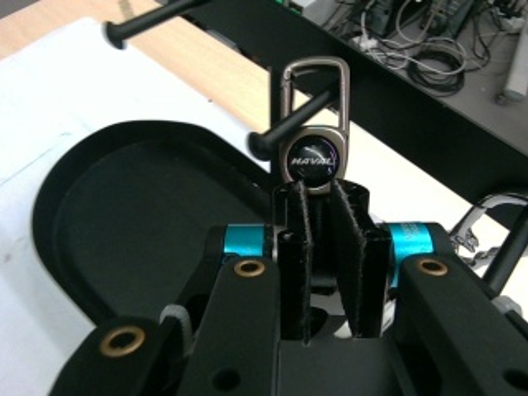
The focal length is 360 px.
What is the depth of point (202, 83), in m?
0.370
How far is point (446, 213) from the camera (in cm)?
32.2
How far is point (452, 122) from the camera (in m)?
0.099
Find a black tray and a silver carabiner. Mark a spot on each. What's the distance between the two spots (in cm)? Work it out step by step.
Black tray: pixel (152, 182), depth ≈ 29.5 cm
Silver carabiner: pixel (517, 197), depth ≈ 9.5 cm
Gap across the image ≈ 16.9 cm
Depth gap = 29.5 − 9.5 = 20.0 cm
Total distance = √(gap across the image² + depth gap²) = √(16.9² + 20.0²) = 26.2 cm
